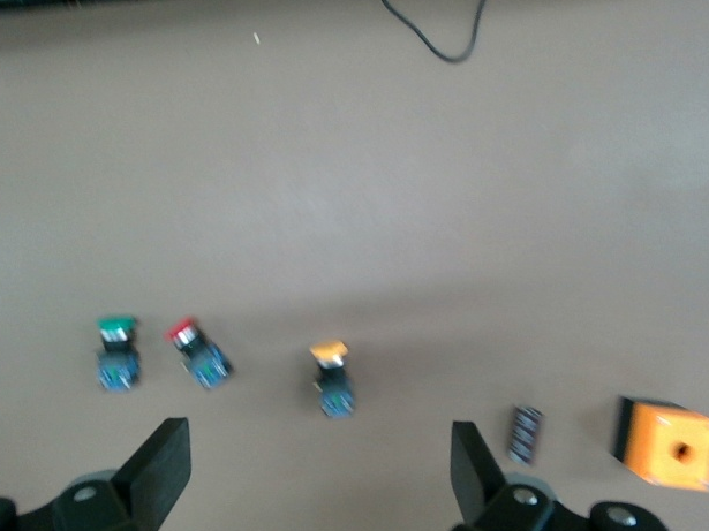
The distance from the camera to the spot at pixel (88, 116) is 20.0 in.
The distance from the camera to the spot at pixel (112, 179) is 20.2 in.
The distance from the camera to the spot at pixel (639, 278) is 21.3 in.
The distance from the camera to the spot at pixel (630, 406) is 21.1 in.
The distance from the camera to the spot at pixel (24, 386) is 20.4 in.
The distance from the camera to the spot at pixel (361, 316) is 20.9 in.
